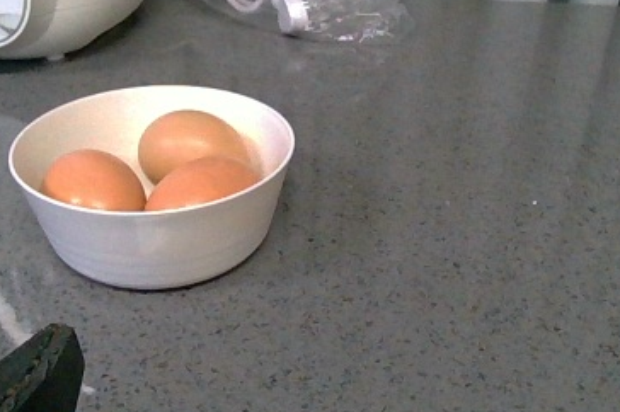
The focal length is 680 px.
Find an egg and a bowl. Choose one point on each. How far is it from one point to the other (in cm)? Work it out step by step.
Egg: pixel (89, 177), depth ≈ 26.8 cm
Bowl: pixel (183, 246), depth ≈ 25.4 cm
Difference in the image plane ≈ 4.7 cm
Depth difference = 26.8 - 25.4 = 1.4 cm
Total distance = sqrt(difference in the image plane^2 + depth difference^2) = sqrt(4.7^2 + 1.4^2) = 4.9 cm
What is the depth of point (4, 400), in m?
0.08
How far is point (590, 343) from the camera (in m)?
0.26
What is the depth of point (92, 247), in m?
0.26
